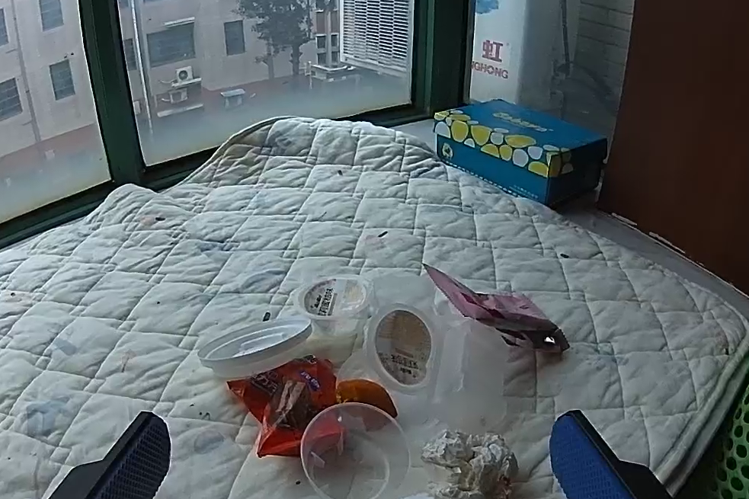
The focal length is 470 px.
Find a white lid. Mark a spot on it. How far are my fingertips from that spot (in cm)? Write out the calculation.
Where the fingertips would meet: pixel (355, 407), depth: about 13.1 cm
White lid: pixel (265, 356), depth: about 32.5 cm
Forward = object depth - fingertip depth = 32.5 - 13.1 = 19.4 cm
Right of the fingertips: about -6.3 cm
Down from the fingertips: about 1.5 cm
Distance = sqrt(forward^2 + right^2 + down^2) = sqrt(19.4^2 + (-6.3)^2 + 1.5^2) = 20.5 cm
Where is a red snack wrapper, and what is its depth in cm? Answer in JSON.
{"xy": [286, 397], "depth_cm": 31.7}
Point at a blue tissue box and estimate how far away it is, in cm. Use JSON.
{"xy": [536, 156], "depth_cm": 55.3}
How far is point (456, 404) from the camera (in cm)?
34.5
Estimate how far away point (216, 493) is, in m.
0.286
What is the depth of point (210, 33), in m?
0.643
